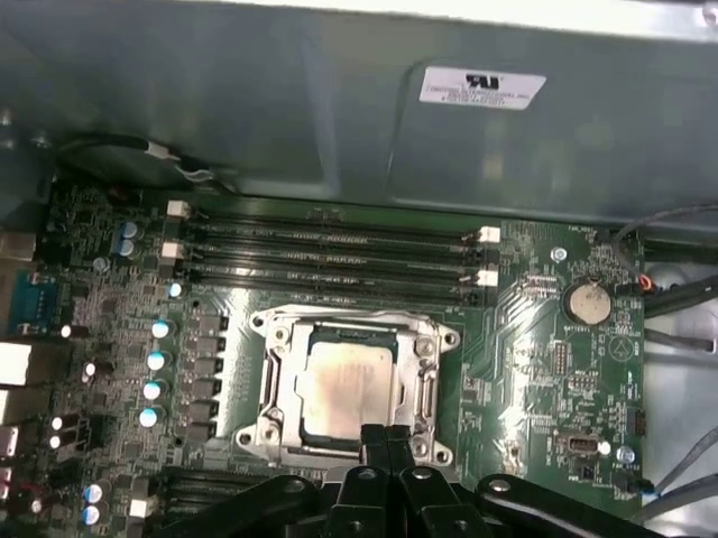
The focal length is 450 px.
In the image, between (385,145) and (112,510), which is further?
(112,510)

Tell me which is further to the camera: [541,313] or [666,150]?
[541,313]

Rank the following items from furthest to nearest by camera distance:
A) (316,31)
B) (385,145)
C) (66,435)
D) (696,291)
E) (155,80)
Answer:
(696,291) > (66,435) > (385,145) > (155,80) > (316,31)

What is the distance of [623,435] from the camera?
0.212 metres

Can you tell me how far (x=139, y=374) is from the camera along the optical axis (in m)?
0.215

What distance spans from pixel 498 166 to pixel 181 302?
15.9 cm

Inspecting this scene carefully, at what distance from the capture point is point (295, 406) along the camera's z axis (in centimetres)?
20.7

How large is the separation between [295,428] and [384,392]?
0.145 ft

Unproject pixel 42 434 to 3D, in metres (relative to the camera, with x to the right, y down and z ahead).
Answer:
(-0.150, 0.077, 0.210)

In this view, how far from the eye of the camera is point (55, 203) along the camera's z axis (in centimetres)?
22.5

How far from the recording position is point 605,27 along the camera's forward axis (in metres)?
0.077

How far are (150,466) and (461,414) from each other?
0.150 m

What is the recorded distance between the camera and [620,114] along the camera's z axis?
0.404ft

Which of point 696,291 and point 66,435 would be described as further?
point 696,291

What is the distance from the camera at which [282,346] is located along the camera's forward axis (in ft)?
0.697

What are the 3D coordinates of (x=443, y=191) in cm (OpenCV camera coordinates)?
(4.0, -3.8, 20.2)

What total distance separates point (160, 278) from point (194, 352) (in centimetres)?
4.1

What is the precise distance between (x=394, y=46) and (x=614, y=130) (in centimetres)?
7.5

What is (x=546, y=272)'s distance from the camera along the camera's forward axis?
22.2cm

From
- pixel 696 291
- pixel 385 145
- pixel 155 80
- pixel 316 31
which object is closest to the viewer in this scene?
pixel 316 31

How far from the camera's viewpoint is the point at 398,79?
0.116 metres

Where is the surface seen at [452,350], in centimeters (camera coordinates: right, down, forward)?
(4.7, 3.7, 21.7)

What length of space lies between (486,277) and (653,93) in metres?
0.106
